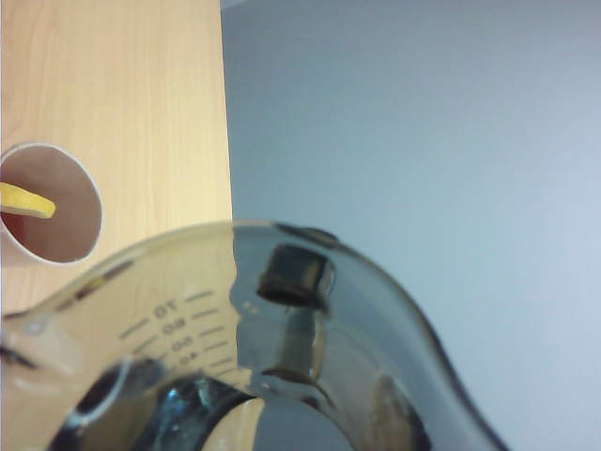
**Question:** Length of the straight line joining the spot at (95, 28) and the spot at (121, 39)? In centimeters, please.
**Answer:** Approximately 4.3 centimeters

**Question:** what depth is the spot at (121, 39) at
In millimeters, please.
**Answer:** Approximately 503 millimeters

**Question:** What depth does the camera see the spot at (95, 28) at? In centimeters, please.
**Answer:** Approximately 46.2 centimeters

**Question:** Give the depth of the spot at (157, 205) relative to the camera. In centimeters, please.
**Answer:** Approximately 50.3 centimeters

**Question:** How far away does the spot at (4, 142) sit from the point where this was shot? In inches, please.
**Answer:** Approximately 13.0 inches

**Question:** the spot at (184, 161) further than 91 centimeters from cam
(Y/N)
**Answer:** N

